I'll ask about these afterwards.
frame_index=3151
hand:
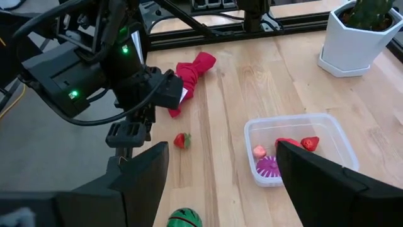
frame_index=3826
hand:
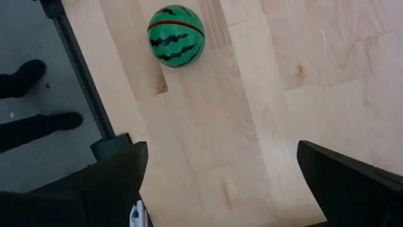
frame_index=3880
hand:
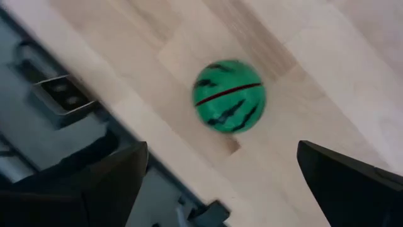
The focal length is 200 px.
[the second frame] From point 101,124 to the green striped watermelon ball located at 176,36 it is 0.166 m.
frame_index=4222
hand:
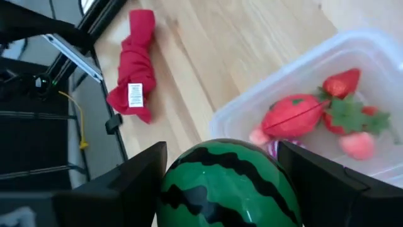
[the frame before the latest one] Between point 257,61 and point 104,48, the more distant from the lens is point 104,48.
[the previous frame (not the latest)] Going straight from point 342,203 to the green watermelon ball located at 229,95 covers 0.089 m.
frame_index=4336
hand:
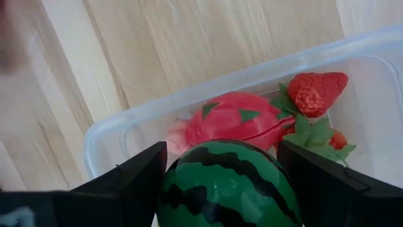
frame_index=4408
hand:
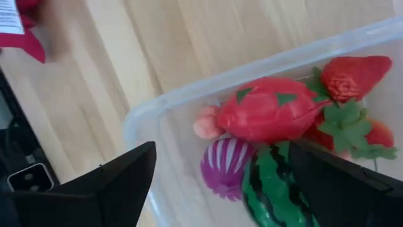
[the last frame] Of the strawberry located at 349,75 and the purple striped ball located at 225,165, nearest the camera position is the strawberry.
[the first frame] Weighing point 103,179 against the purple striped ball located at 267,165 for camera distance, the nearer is point 103,179.
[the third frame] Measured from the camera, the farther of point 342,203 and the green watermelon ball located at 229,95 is the green watermelon ball located at 229,95.
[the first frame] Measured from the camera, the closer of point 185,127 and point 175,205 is point 175,205.
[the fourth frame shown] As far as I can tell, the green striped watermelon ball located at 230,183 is 0.069 m from the camera.
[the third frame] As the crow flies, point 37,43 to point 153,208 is 0.253 m.
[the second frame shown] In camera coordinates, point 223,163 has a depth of 0.283 m.
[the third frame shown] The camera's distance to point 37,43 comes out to 0.236 m.
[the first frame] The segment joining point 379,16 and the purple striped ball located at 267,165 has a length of 0.400 m.
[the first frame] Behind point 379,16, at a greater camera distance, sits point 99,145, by 1.014 m.
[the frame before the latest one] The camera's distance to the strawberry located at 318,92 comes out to 0.129 m.
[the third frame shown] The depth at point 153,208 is 0.284 m.
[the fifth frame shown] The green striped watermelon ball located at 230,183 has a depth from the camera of 0.067 m.
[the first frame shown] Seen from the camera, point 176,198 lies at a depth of 0.402 m.
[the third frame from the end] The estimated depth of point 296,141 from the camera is 0.241 m.
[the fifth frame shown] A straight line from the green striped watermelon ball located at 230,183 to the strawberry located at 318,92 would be 0.097 m long.
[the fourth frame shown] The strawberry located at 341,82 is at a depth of 0.209 m.
